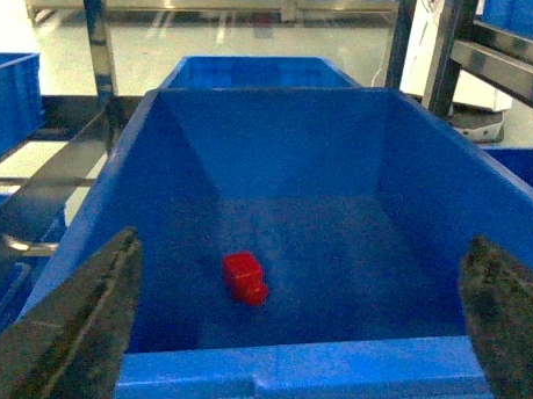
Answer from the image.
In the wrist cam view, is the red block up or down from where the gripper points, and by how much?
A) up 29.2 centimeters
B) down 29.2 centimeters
B) down 29.2 centimeters
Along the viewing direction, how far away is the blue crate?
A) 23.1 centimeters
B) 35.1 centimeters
B) 35.1 centimeters
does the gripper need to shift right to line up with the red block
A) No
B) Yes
A) No
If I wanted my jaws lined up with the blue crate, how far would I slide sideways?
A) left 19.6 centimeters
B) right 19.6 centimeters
B) right 19.6 centimeters
